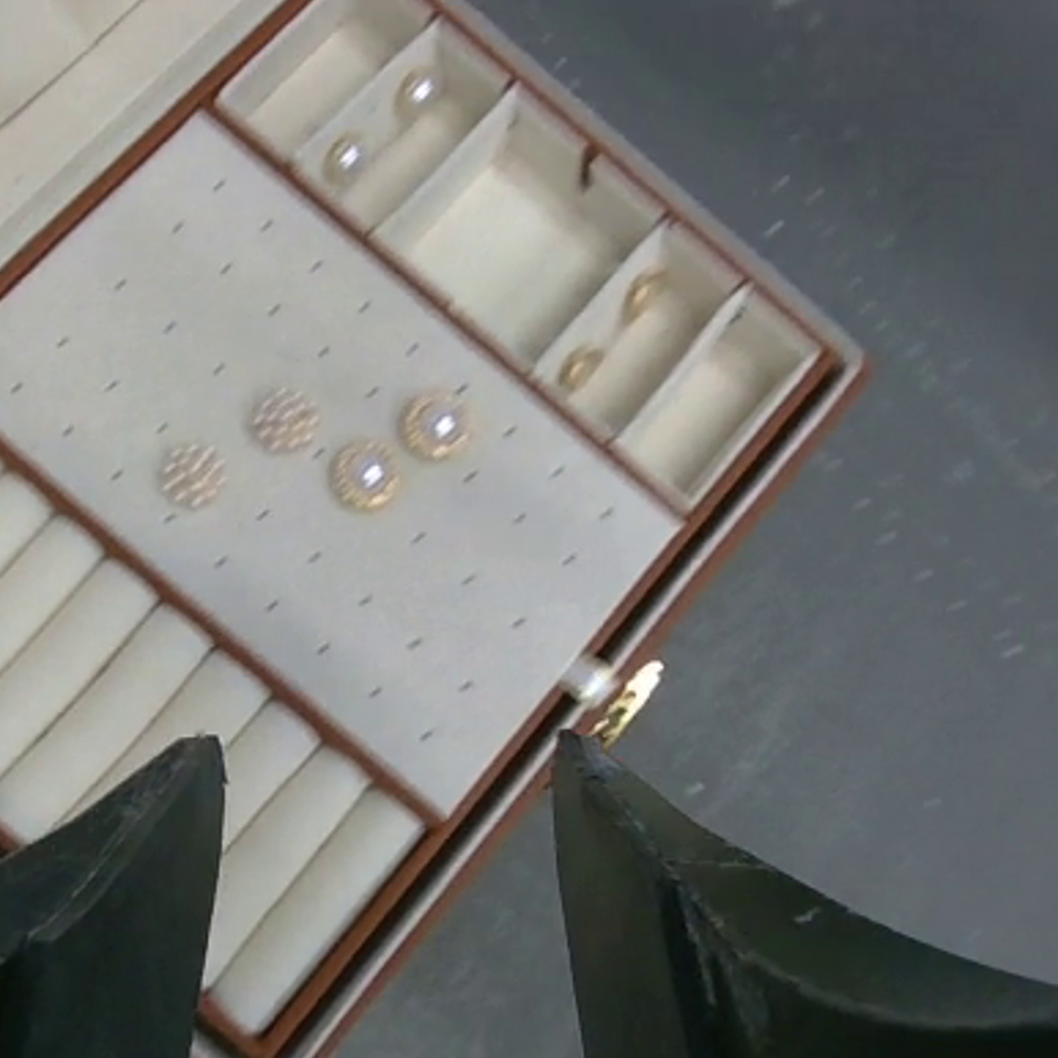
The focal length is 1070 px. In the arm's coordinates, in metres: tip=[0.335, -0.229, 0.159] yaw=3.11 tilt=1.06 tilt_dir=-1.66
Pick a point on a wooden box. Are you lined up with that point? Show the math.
Wooden box: pixel (280, 1051)
Where the gripper would land, going straight down: (348, 785)
Gap right in the picture ≈ -0.013 m
Gap up in the picture ≈ -0.054 m
Picture right, in the arm's axes = (cos(yaw), sin(yaw)) = (cos(3.11), sin(3.11)) = (-1.000, 0.032)
Picture up, in the arm's axes = (-sin(yaw), cos(yaw)) = (-0.032, -1.000)
Move = gap right × picture right + gap up × picture up = -0.013 × (-1.000, 0.032) + (-0.054) × (-0.032, -1.000) = (0.015, 0.054) m
Goal = tip + move = (0.335, -0.229) + (0.015, 0.054) = (0.350, -0.175) m
Distance to move = √(0.015² + 0.054²) = 0.056 m
Lined up (within 0.02 m)? 0.056 ≥ 0.02, so no
